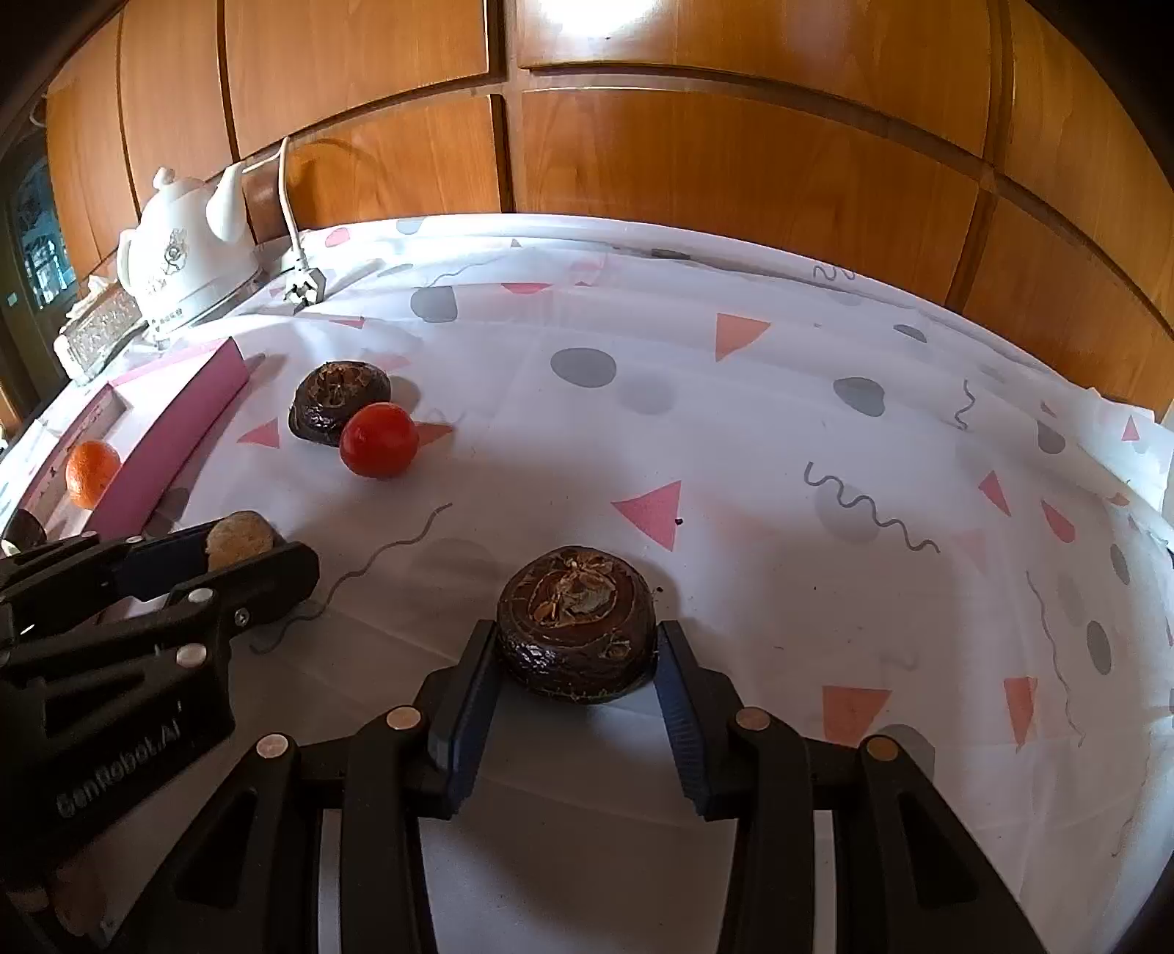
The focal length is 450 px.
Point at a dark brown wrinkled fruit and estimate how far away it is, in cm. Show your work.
Location: (577, 621)
Edge pixels: (498, 624), (654, 624)
Apparent size = 654 − 498 = 156 px
Real size ≈ 3.8 cm
Depth = focal length × real size / apparent size = 450 × 3.8 / 156 = 11.0 cm
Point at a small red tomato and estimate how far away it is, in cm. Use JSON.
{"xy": [381, 439], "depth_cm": 15.0}
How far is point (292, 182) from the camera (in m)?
0.319
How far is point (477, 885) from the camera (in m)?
0.077
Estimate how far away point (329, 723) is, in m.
0.101
